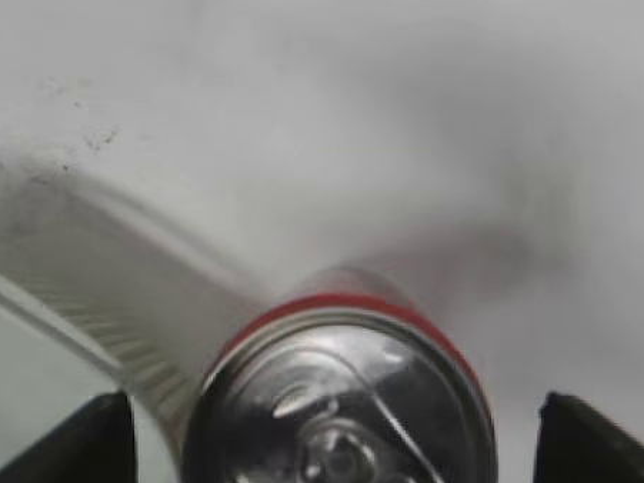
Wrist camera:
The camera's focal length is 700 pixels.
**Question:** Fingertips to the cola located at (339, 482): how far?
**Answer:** 1.2 centimetres

